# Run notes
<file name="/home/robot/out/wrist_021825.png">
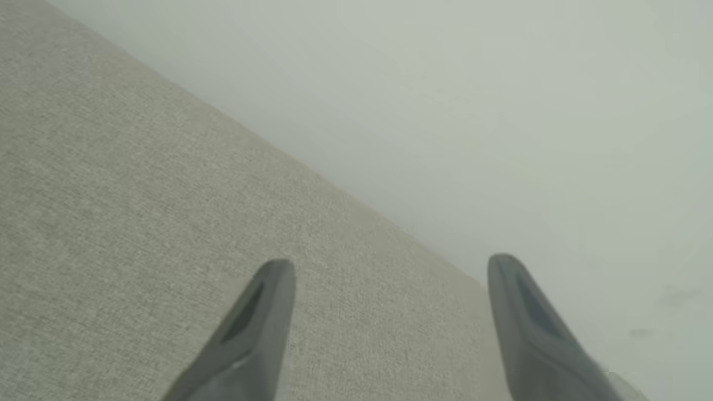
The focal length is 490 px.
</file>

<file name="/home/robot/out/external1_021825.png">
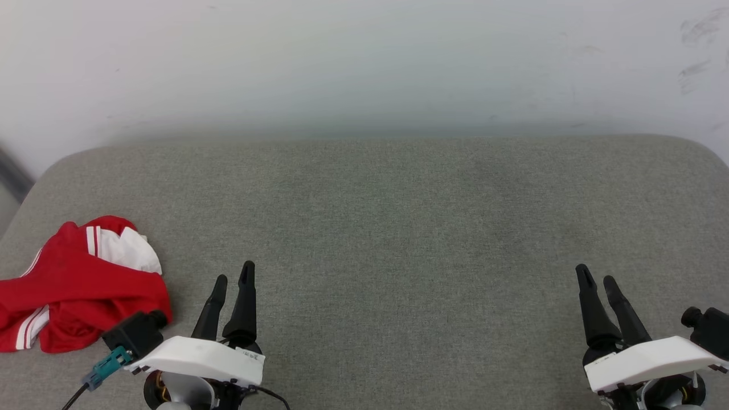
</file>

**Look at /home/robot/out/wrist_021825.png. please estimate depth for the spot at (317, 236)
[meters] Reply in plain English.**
Looking through the camera, the spot at (317, 236) is about 0.381 m away.

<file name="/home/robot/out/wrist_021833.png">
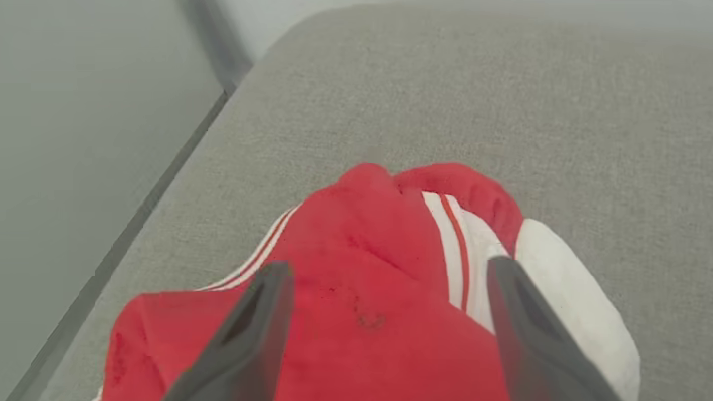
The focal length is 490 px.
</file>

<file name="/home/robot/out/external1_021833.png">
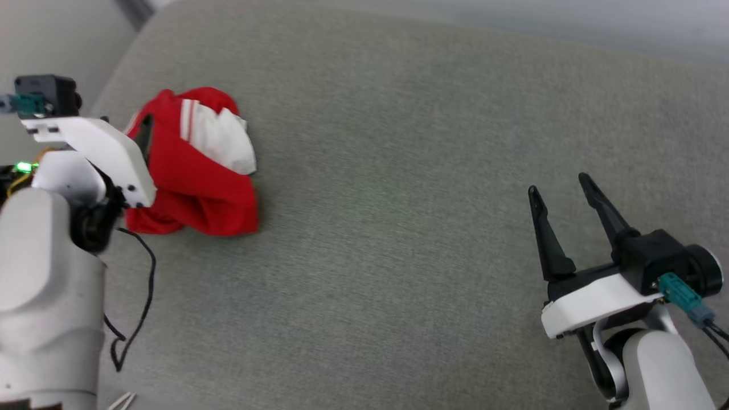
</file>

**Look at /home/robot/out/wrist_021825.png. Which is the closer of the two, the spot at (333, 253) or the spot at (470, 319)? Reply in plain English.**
Measured from the camera, the closer of the spot at (333, 253) and the spot at (470, 319) is the spot at (333, 253).

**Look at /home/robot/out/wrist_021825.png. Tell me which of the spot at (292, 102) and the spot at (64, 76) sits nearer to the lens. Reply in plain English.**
The spot at (292, 102) and the spot at (64, 76) differ in depth, and the closer of them is the spot at (64, 76).

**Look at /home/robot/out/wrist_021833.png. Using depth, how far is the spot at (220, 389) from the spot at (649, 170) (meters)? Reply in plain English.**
Between the spot at (220, 389) and the spot at (649, 170), the distance is 0.272 m.

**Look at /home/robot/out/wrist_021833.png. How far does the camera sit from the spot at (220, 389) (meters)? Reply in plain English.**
The estimated depth of the spot at (220, 389) from the camera is 0.073 m.

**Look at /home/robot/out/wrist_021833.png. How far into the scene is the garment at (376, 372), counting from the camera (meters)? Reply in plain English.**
The image puts the garment at (376, 372) at a depth of 0.163 m.

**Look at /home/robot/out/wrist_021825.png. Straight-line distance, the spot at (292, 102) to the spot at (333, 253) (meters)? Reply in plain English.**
The Euclidean distance from the spot at (292, 102) to the spot at (333, 253) measures 0.310 m.

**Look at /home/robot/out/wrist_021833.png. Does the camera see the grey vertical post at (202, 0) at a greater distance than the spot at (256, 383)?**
Yes.

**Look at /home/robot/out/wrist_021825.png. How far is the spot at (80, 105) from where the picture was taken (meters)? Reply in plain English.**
The image puts the spot at (80, 105) at a depth of 0.328 m.

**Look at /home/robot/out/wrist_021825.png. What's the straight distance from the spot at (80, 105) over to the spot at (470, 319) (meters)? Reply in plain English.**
distance from the spot at (80, 105) to the spot at (470, 319) is roughly 0.339 m

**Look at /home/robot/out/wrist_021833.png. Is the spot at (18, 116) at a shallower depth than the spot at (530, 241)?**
No.

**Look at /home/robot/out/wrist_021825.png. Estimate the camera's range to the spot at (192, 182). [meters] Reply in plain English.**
In camera coordinates, the spot at (192, 182) has a depth of 0.334 m.

